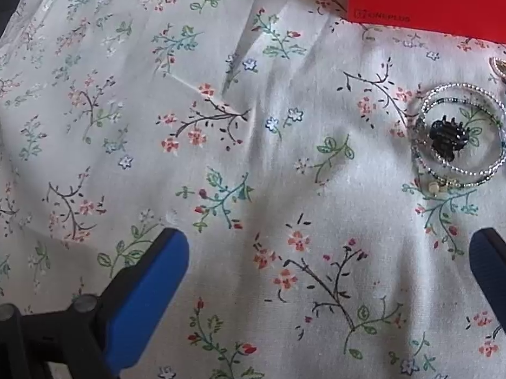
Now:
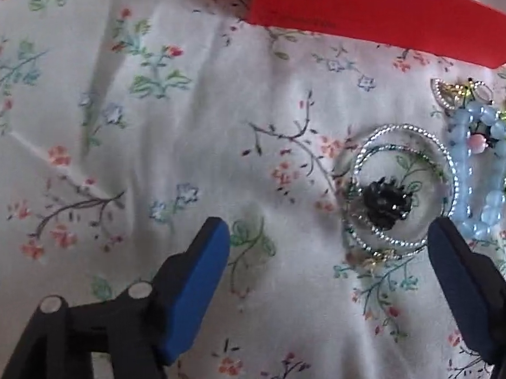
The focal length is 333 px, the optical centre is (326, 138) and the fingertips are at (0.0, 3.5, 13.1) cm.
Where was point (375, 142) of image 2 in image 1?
[440, 94]
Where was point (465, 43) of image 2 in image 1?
out of view
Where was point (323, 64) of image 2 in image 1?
[400, 43]
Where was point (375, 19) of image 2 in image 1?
[439, 12]
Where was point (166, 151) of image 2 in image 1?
[284, 86]
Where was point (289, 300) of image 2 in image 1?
[359, 193]
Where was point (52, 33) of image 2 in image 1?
[207, 22]
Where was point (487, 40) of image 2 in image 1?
out of view
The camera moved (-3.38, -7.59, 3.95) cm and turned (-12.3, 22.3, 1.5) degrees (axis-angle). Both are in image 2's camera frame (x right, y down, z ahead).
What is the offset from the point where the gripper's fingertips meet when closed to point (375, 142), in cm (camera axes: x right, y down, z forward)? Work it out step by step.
Match in image 1: (440, 94)
Lens distortion: small
Without the rotation = (440, 94) rotated by (12.3, -22.3, -1.5) degrees = (306, 20)
Disparity in y = 20 − 142 = -122 px
Pixels from centre = 20 − 138 = -118 px
Depth = (focal length × move down − pixels from centre × move ahead) ÷ disparity = (333 × (-7.59) − (-118) × 3.95) ÷ (-122) = (-2527.47 − (-466.1)) ÷ (-122) = -2061.37 ÷ (-122) = 16.9 cm
Right of the camera = (x − centre x) × depth ÷ focal length = (375 − 326) × 16.9 ÷ 333 = 2.5 cm
Down from the camera = (y − centre y) × depth ÷ focal length = (142 − 138) × 16.9 ÷ 333 = 0.2 cm
Offset = (right, down, depth) − fingertips = (2.5, 0.2, 16.9) − (0.0, 3.5, 13.1) = (2.5, -3.3, 3.8) cm
If I closed now, would that point be between the fingertips? no
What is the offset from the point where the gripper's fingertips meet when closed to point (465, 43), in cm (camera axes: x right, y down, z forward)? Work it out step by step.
Match in image 1: out of view, so can't triangulate
Estimated depth ≈ 18.7 cm
Right of the camera ≈ 8.6 cm
Down from the camera ≈ -5.9 cm
Offset = (right, down, depth) − fingertips = (8.6, -5.9, 18.7) − (0.0, 3.5, 13.1) = (8.6, -9.4, 5.6) cm
If I closed now, would that point be between the fingertips? no
